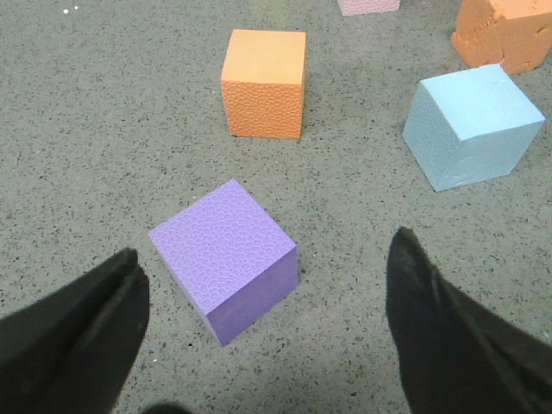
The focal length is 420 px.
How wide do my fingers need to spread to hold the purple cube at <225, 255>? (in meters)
Probably around 0.061 m.

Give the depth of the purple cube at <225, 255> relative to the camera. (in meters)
I'd estimate 0.226 m.

